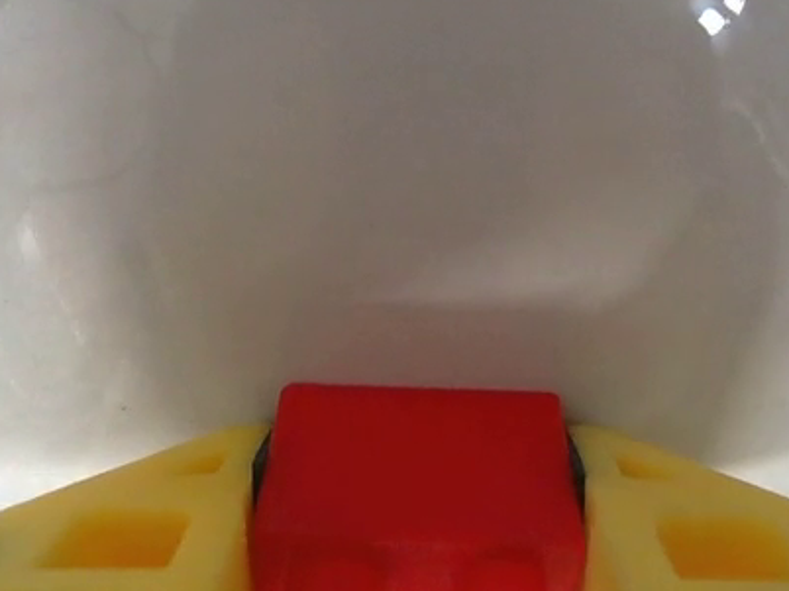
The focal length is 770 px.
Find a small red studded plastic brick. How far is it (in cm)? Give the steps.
Pixel: (417, 507)
Endpoints: (252, 523), (581, 523)
Size in the image = 581 - 252 = 329 px
True size ~ 3.1 cm
Distance from the camera = focal length * true size / size in the image = 770 * 3.1 / 329 = 7.3 cm
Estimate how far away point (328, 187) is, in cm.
7.1
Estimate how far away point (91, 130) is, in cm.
6.9
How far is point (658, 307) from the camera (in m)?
0.08
